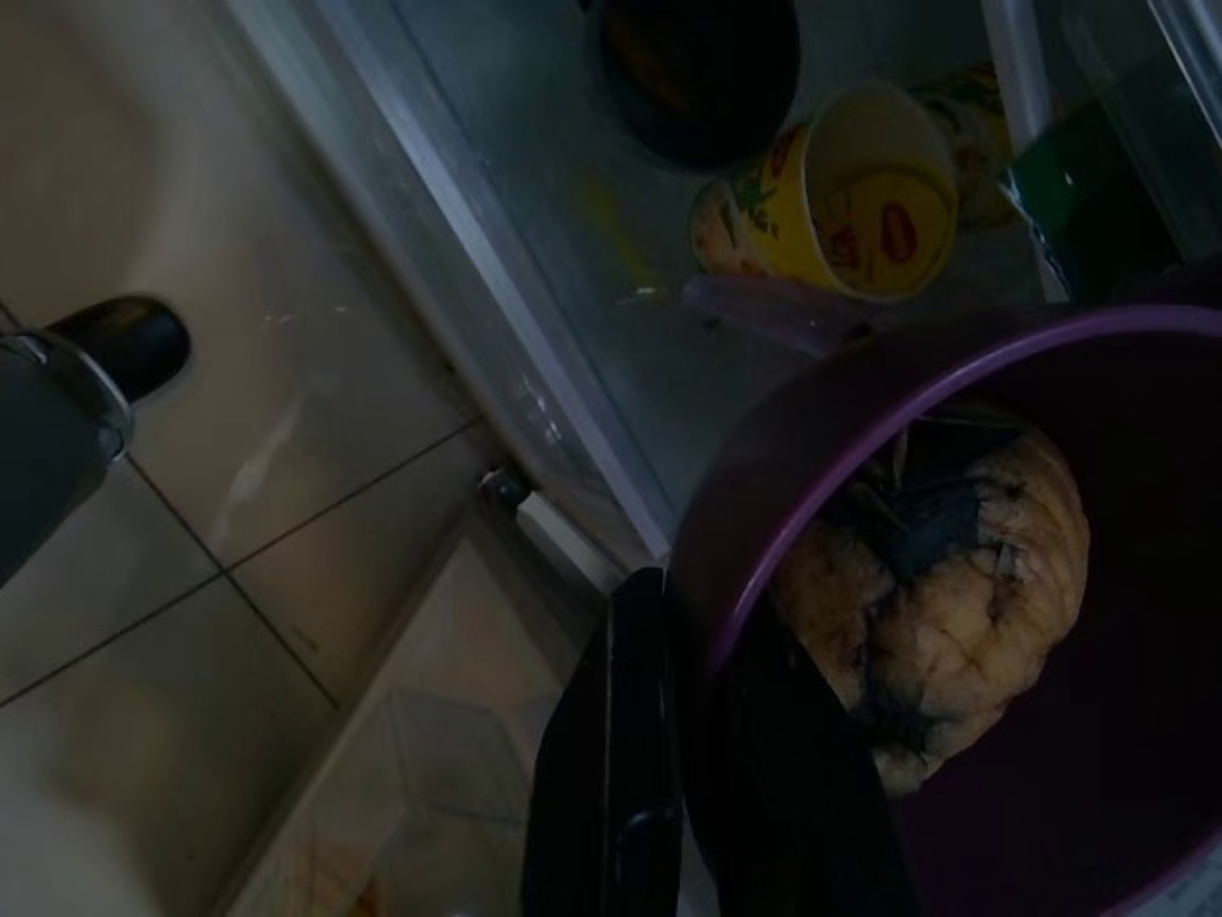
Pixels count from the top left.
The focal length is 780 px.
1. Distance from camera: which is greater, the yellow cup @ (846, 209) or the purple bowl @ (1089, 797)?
The yellow cup.
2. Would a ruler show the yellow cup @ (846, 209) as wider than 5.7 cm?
Yes.
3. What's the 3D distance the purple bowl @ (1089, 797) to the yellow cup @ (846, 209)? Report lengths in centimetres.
25.9 cm.
